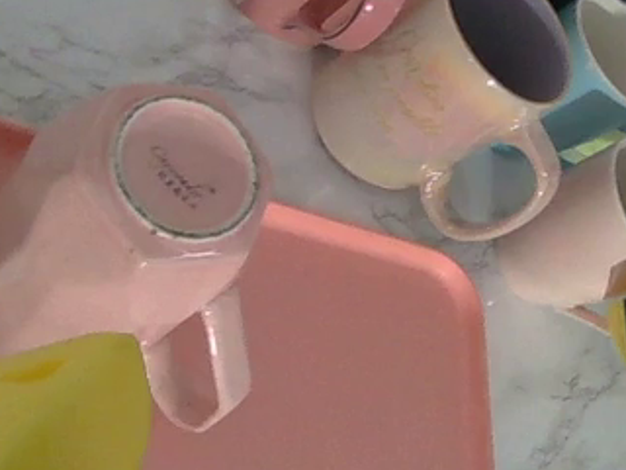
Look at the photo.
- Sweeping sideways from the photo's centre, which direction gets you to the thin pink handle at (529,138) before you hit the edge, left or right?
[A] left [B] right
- B
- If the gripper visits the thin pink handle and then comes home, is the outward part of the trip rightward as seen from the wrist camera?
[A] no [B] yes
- B
